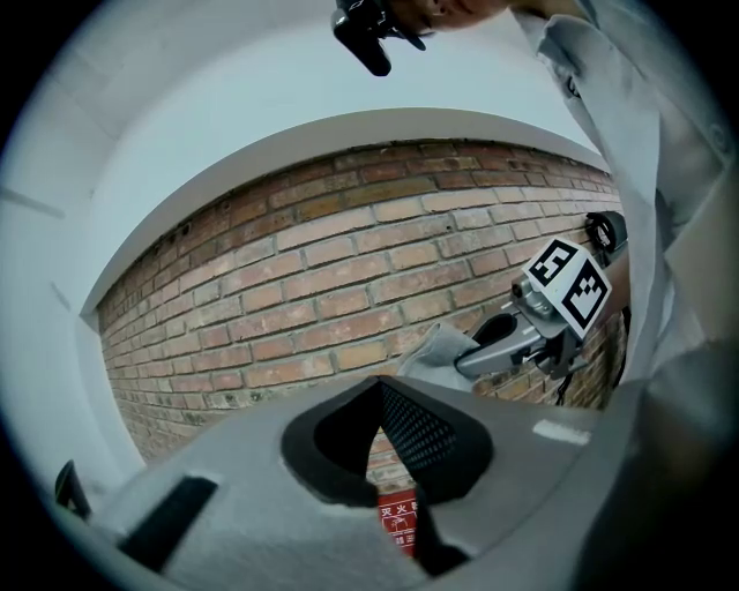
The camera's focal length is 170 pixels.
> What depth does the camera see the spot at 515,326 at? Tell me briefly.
It's 0.171 meters away.
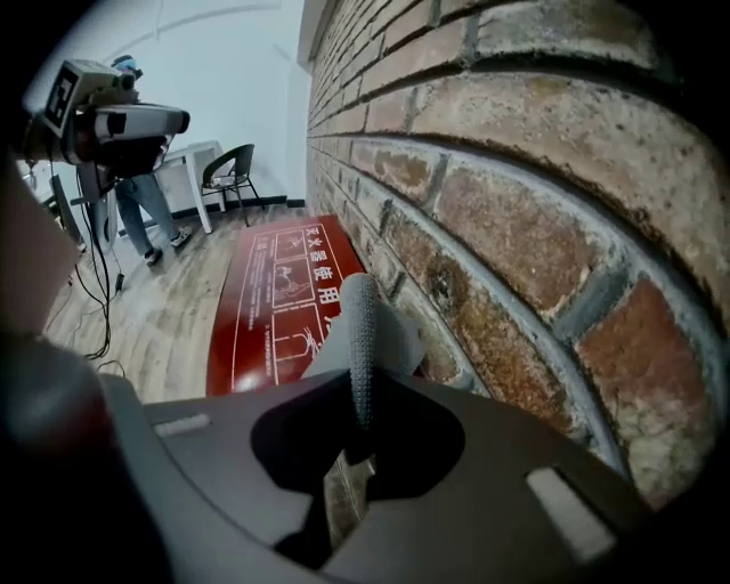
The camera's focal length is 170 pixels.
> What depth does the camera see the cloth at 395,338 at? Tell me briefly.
It's 0.115 meters away.
